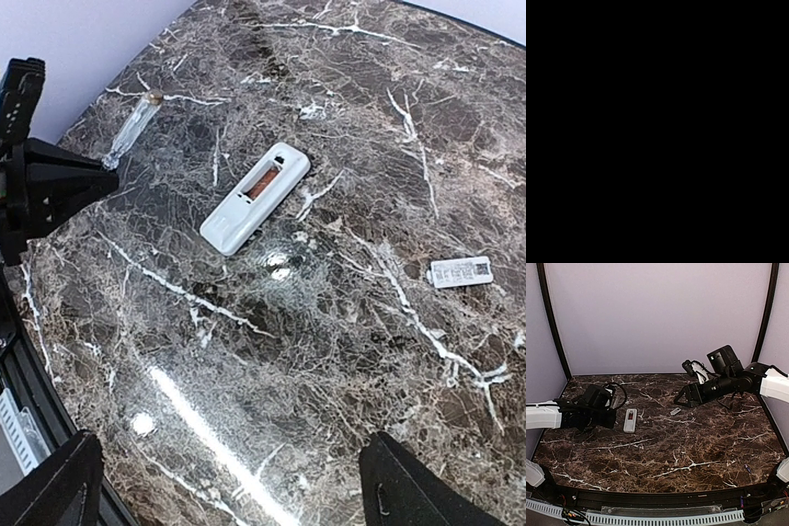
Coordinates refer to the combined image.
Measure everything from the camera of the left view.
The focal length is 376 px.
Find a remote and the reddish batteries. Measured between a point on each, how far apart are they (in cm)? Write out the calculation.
Remote: at (240, 215), depth ≈ 36.9 cm
Reddish batteries: at (264, 182), depth ≈ 37.7 cm
Gap in the image plane ≈ 4.3 cm
Depth gap = 37.7 - 36.9 = 0.8 cm
Straight-line distance = sqrt(gap in the image plane^2 + depth gap^2) = sqrt(4.3^2 + 0.8^2) = 4.4 cm
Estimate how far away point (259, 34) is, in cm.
49.3
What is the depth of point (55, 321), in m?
0.458
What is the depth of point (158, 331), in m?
0.387
